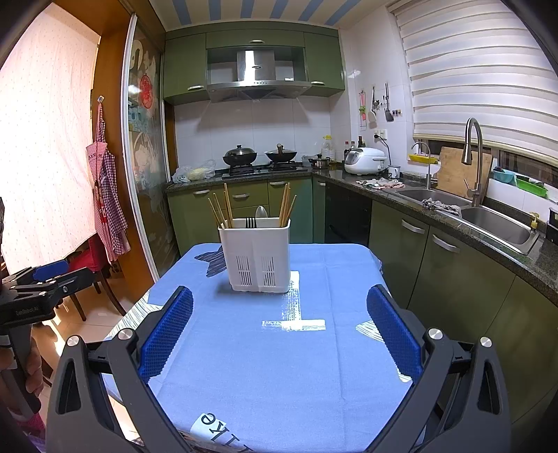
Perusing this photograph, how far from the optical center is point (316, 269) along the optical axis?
544 millimetres

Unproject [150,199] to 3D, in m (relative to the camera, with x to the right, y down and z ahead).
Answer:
(-0.913, -0.223, 1.351)

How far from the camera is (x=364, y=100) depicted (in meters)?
1.62

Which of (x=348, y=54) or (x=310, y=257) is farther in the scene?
(x=348, y=54)

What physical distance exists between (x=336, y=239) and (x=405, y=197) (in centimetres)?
72.8

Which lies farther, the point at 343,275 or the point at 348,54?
the point at 348,54

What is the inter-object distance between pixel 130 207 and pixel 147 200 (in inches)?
8.17

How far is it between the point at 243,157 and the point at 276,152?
297mm

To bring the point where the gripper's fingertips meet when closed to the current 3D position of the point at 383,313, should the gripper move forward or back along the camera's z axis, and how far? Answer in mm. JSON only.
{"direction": "back", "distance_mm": 41}

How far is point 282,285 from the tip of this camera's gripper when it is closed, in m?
0.34

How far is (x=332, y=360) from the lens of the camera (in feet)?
0.94

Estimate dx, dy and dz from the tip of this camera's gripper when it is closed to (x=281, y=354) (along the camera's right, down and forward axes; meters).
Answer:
(0.007, 0.167, 0.178)

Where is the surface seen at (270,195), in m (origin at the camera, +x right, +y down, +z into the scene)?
(-0.061, -0.293, 1.822)

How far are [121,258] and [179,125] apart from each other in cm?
147.6

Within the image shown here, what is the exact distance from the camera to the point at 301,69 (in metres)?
1.71

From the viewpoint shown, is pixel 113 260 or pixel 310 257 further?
pixel 113 260

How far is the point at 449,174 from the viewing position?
0.93 m

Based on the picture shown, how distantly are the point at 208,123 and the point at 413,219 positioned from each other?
2059 mm

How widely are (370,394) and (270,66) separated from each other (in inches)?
89.50

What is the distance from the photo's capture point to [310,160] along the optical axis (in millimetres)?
1961

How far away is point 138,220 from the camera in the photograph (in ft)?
3.64

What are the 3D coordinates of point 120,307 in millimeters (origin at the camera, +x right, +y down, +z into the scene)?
(-1202, 593, 1245)

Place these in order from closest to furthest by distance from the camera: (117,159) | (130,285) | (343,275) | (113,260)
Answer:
(343,275) → (117,159) → (113,260) → (130,285)

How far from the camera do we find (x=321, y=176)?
1.62 m

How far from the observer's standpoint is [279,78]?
1938 mm

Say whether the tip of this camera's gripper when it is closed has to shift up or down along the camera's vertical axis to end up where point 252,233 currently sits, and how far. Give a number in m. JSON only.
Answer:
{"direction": "up", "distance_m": 0.029}

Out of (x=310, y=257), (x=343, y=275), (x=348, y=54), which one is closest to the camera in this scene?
(x=343, y=275)
